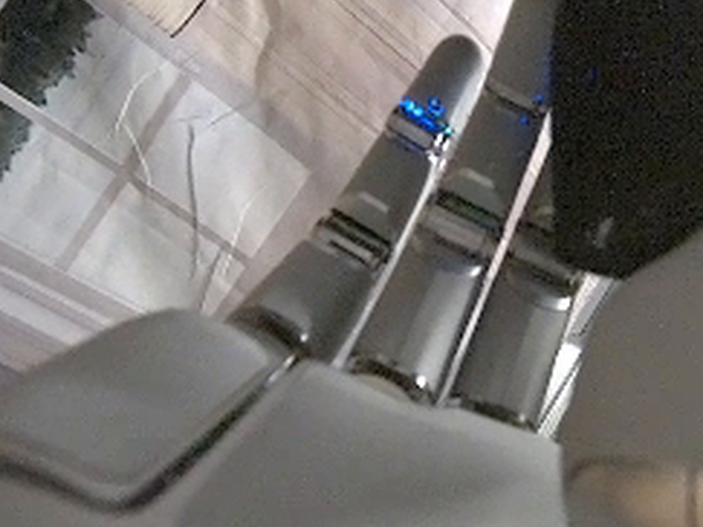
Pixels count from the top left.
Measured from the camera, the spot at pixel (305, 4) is 53.5 cm away.
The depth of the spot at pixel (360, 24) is 53.1 cm.
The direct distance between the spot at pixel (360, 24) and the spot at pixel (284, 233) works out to 17.1 cm.
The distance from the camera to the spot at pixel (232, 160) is 56.4 cm.
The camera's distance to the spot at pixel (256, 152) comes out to 56.4 cm.
